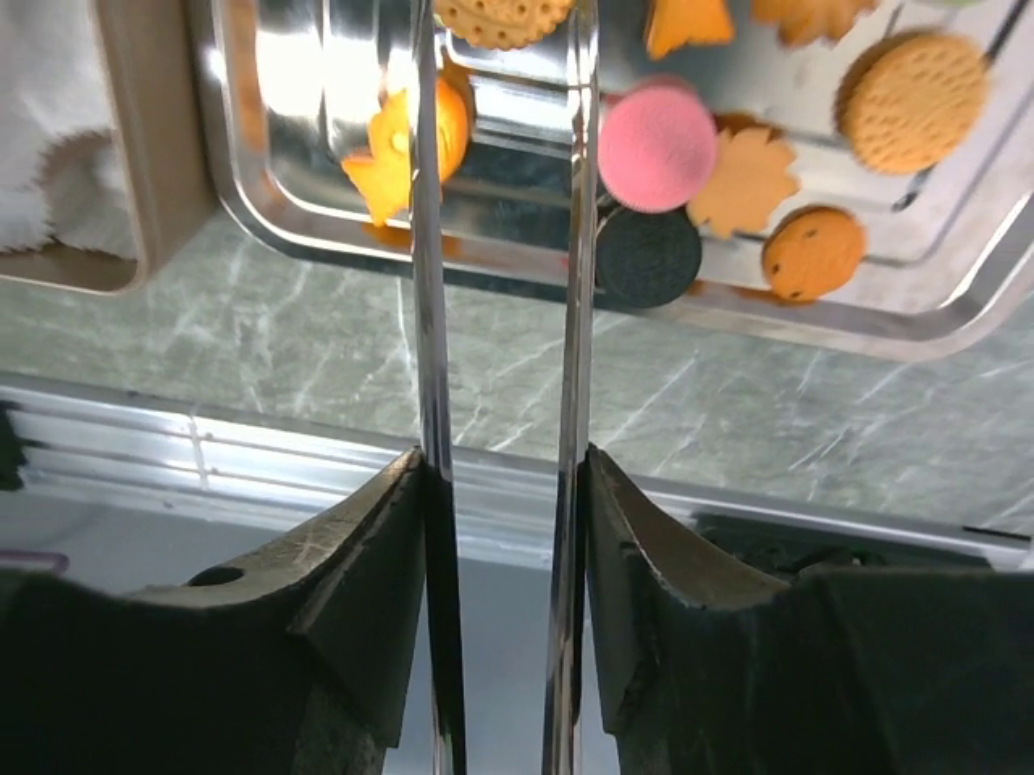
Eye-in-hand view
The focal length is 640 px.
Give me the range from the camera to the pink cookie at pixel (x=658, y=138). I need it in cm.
23.6

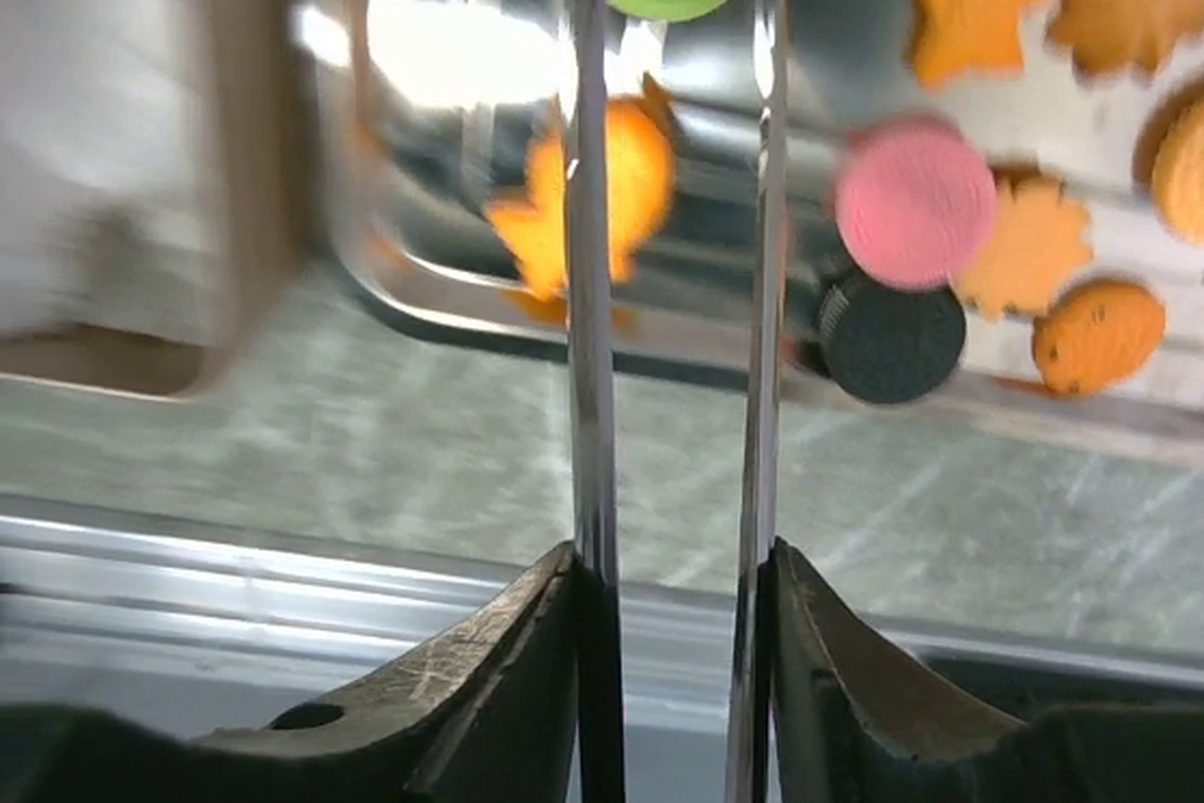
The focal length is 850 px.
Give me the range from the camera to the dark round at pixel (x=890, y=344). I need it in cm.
26.9

